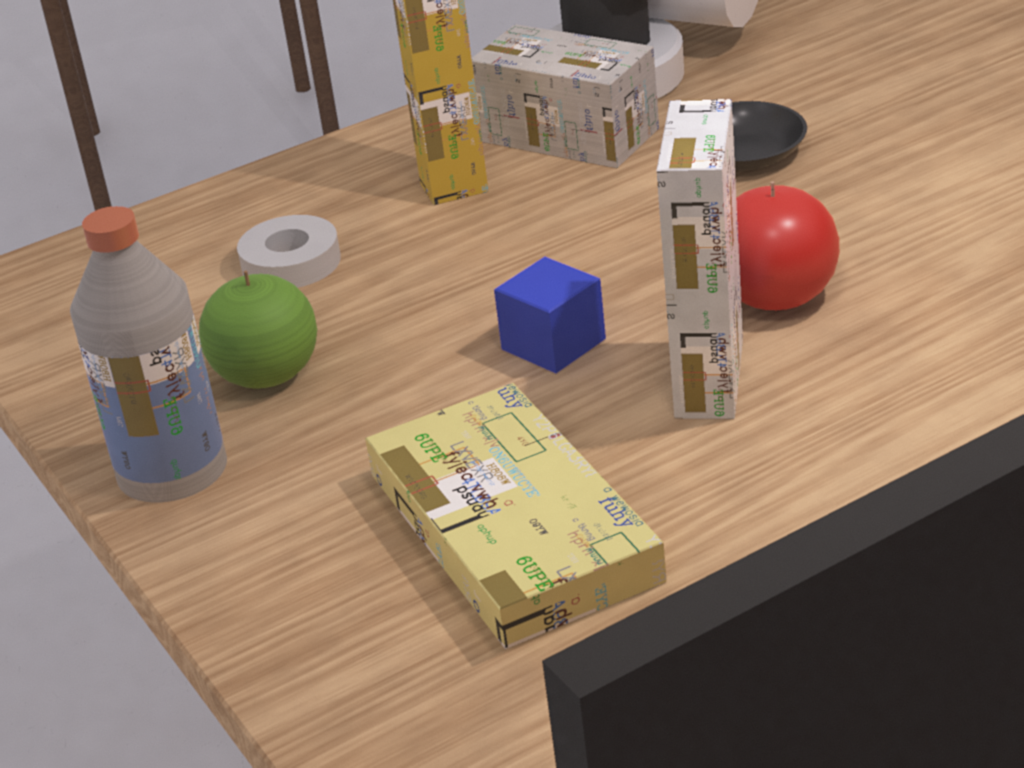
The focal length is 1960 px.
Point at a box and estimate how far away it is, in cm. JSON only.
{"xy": [515, 514], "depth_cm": 110.0}
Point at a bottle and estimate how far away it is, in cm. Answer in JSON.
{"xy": [145, 365], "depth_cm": 113.8}
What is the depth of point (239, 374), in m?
1.253
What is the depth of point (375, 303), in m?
1.356
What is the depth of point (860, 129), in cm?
148.7
